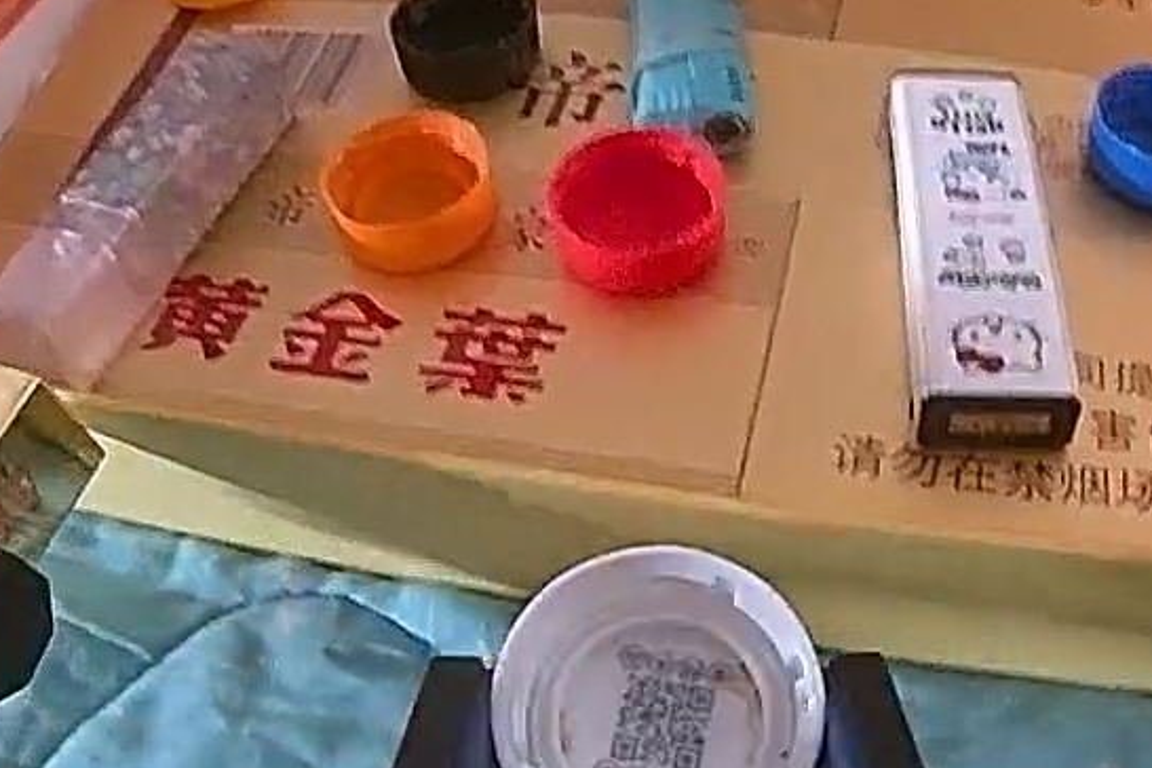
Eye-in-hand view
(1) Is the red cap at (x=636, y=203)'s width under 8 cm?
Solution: Yes
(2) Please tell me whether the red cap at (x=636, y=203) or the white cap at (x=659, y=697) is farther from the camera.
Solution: red cap
